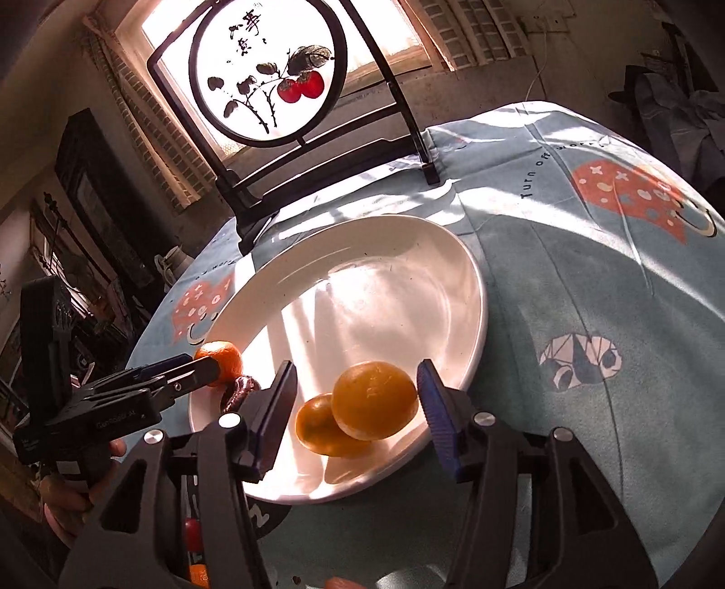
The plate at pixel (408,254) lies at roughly 0.240 meters from the camera.
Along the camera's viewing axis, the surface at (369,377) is 0.116 meters out.
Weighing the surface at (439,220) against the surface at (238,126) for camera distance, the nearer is the surface at (439,220).
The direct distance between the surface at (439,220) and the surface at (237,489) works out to 0.274 meters.
